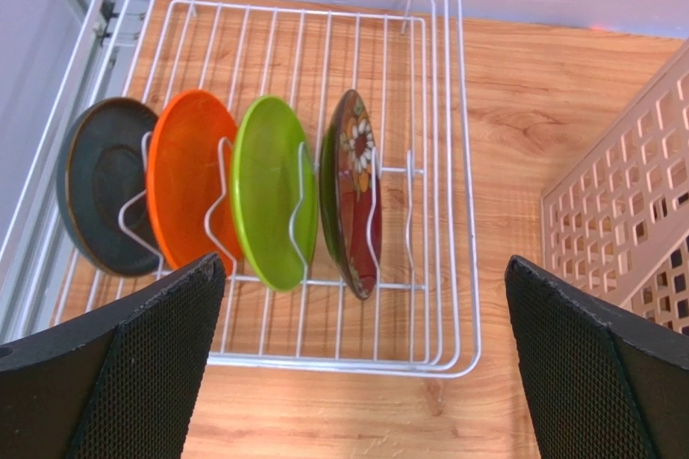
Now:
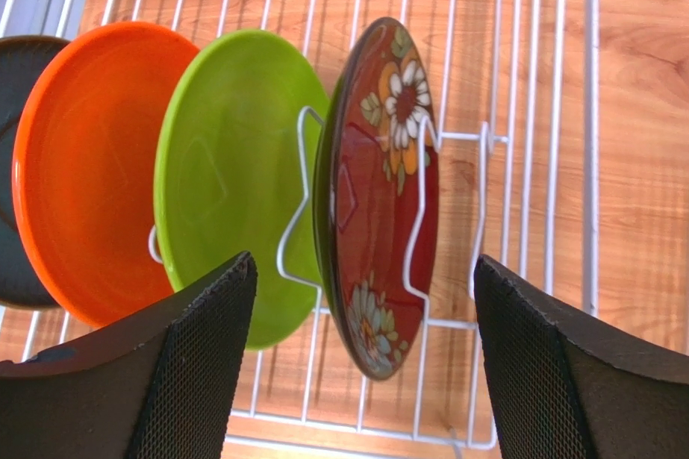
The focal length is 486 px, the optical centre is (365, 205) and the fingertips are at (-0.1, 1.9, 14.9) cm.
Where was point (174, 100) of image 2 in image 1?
[239, 135]
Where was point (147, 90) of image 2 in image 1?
[206, 133]
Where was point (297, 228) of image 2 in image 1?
[295, 220]
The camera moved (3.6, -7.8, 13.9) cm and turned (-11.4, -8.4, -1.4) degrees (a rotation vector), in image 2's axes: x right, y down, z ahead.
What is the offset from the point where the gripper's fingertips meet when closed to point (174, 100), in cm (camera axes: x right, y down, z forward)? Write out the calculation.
Match in image 1: (239, 135)
Lens distortion: small
Corrected for the turn = (239, 135) rotated by (11.4, 8.4, 1.4) degrees = (312, 33)
Shift in x = 312 - 174 = 138 px
Pixels from centre = 312 - 365 = -53 px
Depth = (focal length × move right - pixels from centre × move ahead) / shift = (486 × 3.6 - (-53) × 13.9) / 138 = (1749.6 - (-736.7)) / 138 = 2486.3 / 138 = 18.0 cm
Right of the camera = (x - centre x) × depth / focal length = (174 - 365) × 18.0 / 486 = -7.1 cm
Down from the camera = (y - centre y) × depth / focal length = (100 - 205) × 18.0 / 486 = -3.9 cm
Offset = (right, down, depth) - fingertips = (-7.1, -3.9, 18.0) - (-0.1, 1.9, 14.9) = (-7.0, -5.8, 3.1) cm
Between the fingers? no
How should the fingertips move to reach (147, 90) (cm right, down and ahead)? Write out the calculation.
Match in image 1: (206, 133)
Lens distortion: small
Corrected for the turn = (206, 133) rotated by (11.4, 8.4, 1.4) degrees = (279, 31)
Shift in x = 279 - 147 = 132 px
Pixels from centre = 279 - 365 = -86 px
Depth = (focal length × move right - pixels from centre × move ahead) / shift = (486 × 3.6 - (-86) × 13.9) / 132 = (1749.6 - (-1195.4)) / 132 = 2945 / 132 = 22.3 cm
Right of the camera = (x - centre x) × depth / focal length = (147 - 365) × 22.3 / 486 = -10.0 cm
Down from the camera = (y - centre y) × depth / focal length = (90 - 205) × 22.3 / 486 = -5.3 cm
Offset = (right, down, depth) - fingertips = (-10.0, -5.3, 22.3) - (-0.1, 1.9, 14.9) = (-9.9, -7.2, 7.4) cm
Between the fingers? no
